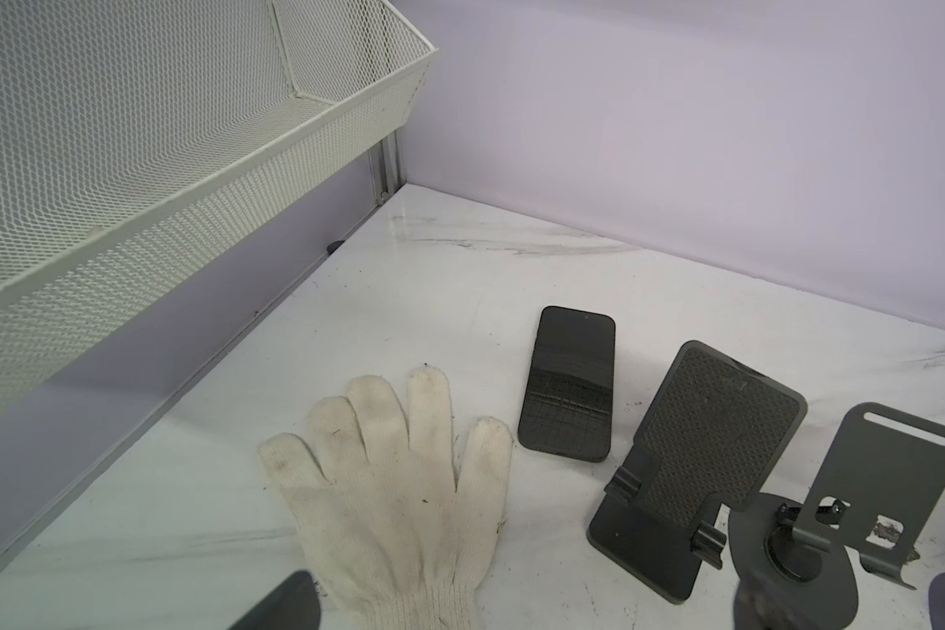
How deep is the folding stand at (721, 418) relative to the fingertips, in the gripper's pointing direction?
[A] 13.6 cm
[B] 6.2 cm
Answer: [A]
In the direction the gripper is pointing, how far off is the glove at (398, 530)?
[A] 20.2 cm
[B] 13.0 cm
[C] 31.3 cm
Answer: [B]
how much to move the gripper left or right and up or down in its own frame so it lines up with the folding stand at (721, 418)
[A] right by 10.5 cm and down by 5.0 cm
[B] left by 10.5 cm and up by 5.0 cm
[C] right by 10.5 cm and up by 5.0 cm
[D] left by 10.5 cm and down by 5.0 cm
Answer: [A]
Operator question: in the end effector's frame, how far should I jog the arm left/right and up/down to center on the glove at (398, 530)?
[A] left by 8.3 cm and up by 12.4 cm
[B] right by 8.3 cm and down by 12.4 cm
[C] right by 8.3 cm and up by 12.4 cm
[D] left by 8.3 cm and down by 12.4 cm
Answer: [D]
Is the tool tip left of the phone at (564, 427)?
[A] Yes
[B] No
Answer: [A]
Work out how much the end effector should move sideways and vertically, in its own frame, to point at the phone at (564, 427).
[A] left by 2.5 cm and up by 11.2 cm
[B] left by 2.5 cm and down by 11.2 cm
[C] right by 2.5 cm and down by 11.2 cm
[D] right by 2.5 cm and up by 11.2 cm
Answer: [C]
